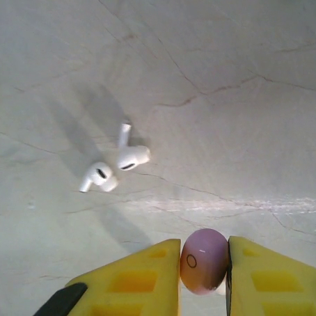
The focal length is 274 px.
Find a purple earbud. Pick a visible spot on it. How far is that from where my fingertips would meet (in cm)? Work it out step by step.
Where the fingertips would meet: at (203, 252), depth: about 9.3 cm
Purple earbud: at (204, 261), depth: about 8.0 cm
Ahead = object depth - fingertip depth = 8.0 - 9.3 = -1.3 cm
Right of the fingertips: about 0.0 cm
Down from the fingertips: about -0.2 cm
Distance = sqrt(ahead^2 + right^2 + down^2) = sqrt((-1.3)^2 + 0.0^2 + (-0.2)^2) = 1.3 cm
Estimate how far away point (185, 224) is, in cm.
19.8
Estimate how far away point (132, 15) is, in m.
0.168
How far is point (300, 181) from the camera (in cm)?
17.2
